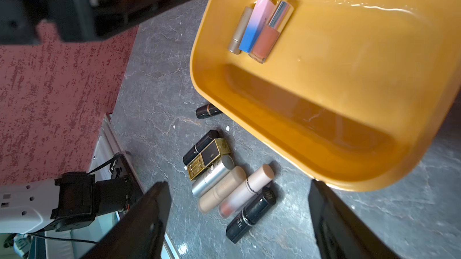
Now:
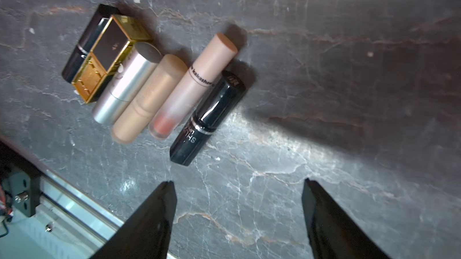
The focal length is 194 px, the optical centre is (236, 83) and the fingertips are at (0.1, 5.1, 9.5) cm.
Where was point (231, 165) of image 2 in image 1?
[262, 256]
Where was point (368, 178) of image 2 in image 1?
out of view
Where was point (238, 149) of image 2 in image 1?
[268, 244]
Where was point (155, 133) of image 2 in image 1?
[220, 212]
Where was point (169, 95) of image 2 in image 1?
[232, 191]
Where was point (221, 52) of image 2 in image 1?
[263, 177]
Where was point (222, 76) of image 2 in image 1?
[262, 191]
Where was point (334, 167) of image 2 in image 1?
out of view
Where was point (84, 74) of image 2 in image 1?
[193, 163]
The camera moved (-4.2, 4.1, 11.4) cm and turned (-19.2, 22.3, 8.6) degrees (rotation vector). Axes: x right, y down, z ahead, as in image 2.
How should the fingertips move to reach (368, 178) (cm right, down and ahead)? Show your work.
Match in image 1: out of view, so can't triangulate
Estimated depth ≈ 12.5 cm
Right of the camera ≈ 8.5 cm
Down from the camera ≈ 5.8 cm
From the fingertips = (right, down, depth) - fingertips = (8.5, 5.8, 12.5) - (0.1, 5.1, 9.5) = (8.4, 0.7, 3.0) cm
If I closed now, would that point be between the fingertips? no
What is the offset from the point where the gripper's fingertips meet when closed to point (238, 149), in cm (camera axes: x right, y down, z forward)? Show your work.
Match in image 1: (268, 244)
Lens distortion: small, but non-square pixels can throw off triangulation
Estimated depth ≈ 15.1 cm
Right of the camera ≈ 0.1 cm
Down from the camera ≈ 4.8 cm
From the fingertips = (right, down, depth) - fingertips = (0.1, 4.8, 15.1) - (0.1, 5.1, 9.5) = (0.0, -0.3, 5.6) cm
If I closed now, would that point be between the fingertips? no
